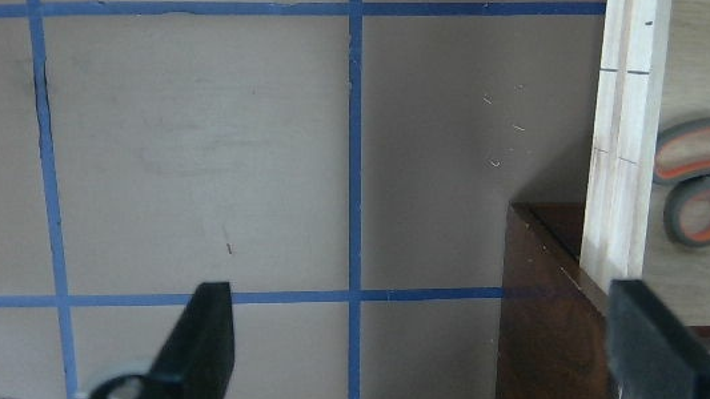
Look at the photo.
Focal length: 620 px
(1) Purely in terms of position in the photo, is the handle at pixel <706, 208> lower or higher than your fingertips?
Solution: higher
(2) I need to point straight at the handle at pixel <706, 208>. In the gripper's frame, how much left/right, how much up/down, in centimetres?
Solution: right 20.3 cm / down 2.5 cm
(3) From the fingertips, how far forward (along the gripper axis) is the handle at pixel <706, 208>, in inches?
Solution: 9.1 in
